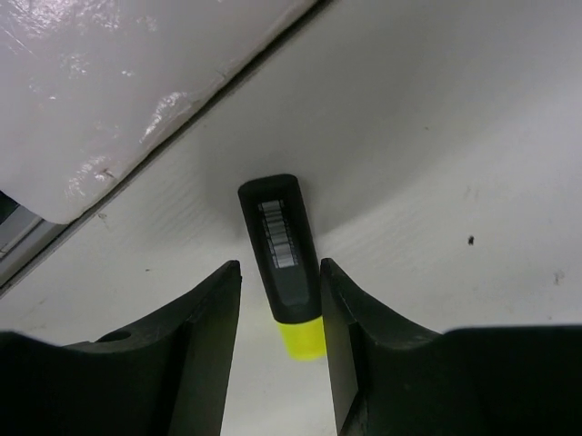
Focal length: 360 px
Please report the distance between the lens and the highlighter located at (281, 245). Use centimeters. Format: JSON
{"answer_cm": 14.8}
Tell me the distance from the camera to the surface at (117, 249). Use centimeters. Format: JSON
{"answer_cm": 16.0}
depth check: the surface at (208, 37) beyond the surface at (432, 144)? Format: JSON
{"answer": false}
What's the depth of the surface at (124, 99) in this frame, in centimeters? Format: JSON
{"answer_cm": 12.1}
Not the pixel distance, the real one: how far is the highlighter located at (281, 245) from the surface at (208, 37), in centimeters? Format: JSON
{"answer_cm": 8.0}
